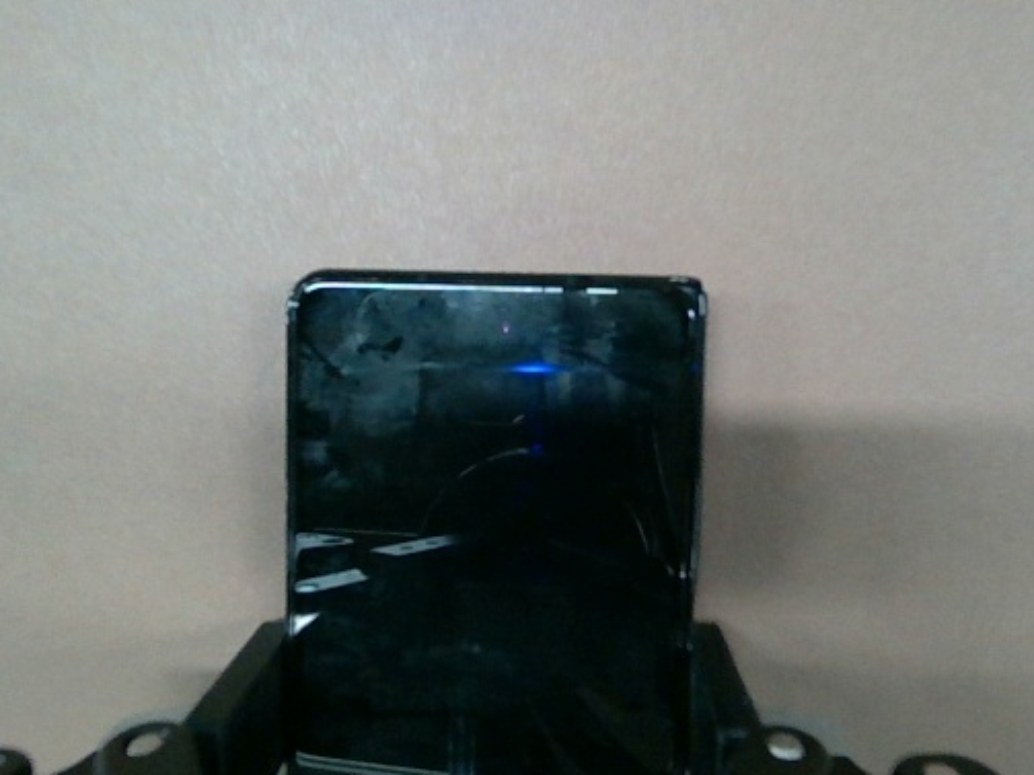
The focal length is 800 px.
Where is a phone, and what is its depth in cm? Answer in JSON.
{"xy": [494, 430], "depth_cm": 12.8}
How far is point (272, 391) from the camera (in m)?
0.149
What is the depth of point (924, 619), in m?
0.152
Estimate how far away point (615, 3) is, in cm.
14.4
